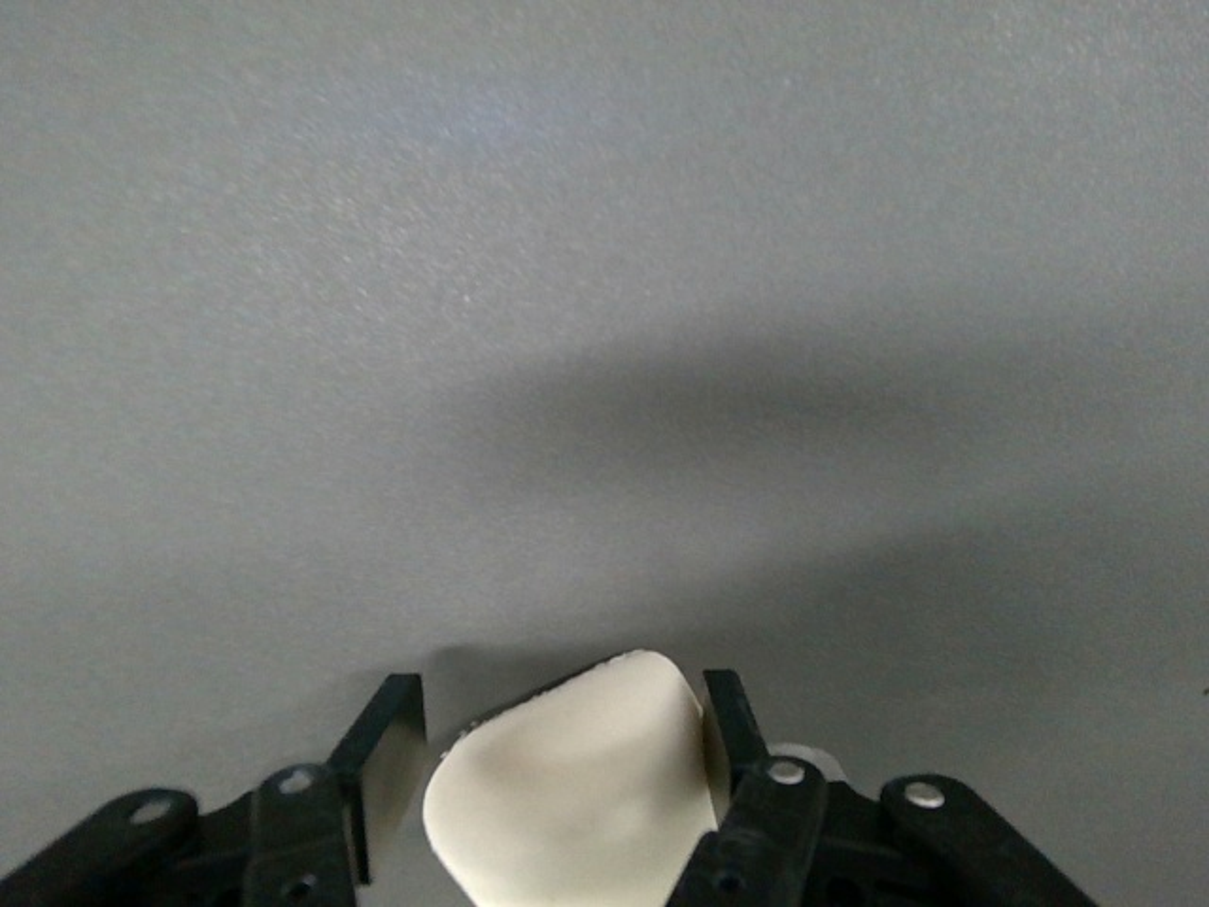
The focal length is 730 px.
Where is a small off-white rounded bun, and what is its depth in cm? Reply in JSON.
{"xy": [573, 802], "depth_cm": 13.7}
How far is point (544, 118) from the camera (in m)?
0.15
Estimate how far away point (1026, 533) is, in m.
0.16
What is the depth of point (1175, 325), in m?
0.15
